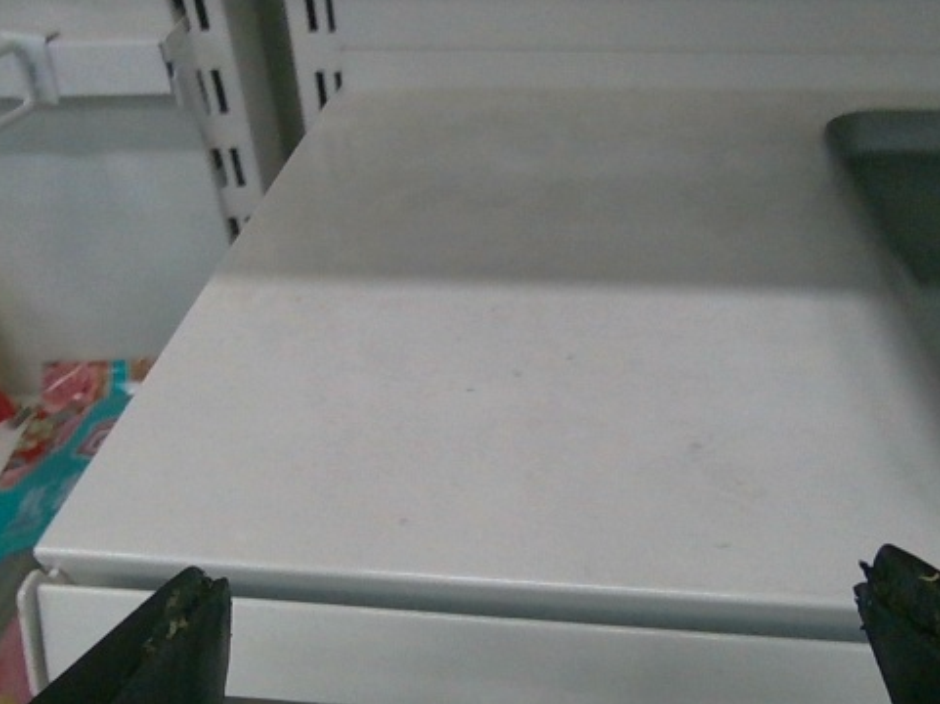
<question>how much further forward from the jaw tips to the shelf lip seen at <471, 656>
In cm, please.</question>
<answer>6.4</answer>
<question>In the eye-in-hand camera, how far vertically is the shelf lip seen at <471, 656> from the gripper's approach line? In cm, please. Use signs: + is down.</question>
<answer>+8.5</answer>
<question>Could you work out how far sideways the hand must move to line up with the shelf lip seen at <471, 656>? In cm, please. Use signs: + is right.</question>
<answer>-0.7</answer>
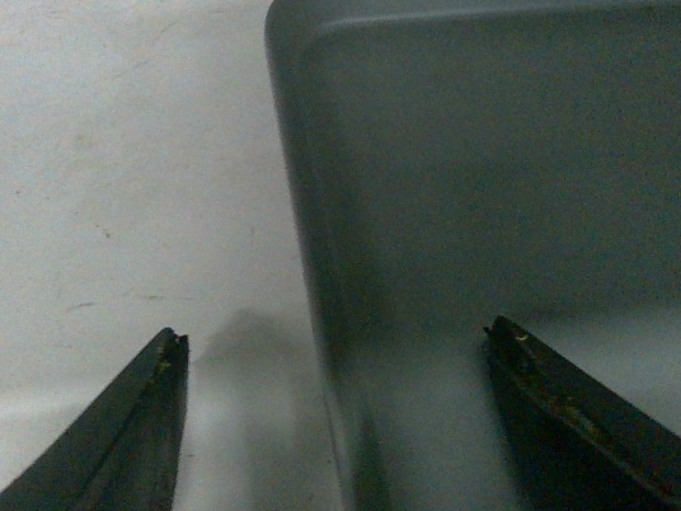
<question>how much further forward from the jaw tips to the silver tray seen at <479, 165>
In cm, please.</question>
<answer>5.0</answer>
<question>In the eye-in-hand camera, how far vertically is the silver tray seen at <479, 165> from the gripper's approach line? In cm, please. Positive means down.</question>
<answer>-1.5</answer>
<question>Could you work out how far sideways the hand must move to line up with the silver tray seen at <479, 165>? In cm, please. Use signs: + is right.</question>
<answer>+4.3</answer>
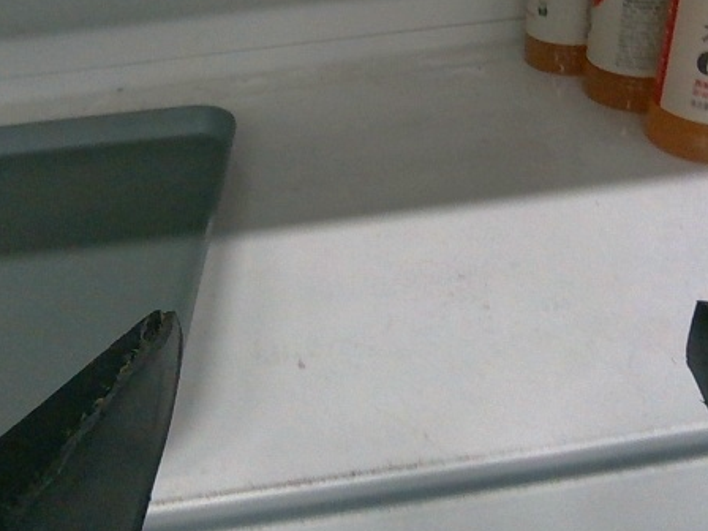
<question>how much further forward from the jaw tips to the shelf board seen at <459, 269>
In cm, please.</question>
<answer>14.2</answer>
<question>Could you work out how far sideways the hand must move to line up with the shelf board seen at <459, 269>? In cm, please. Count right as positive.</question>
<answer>+2.5</answer>
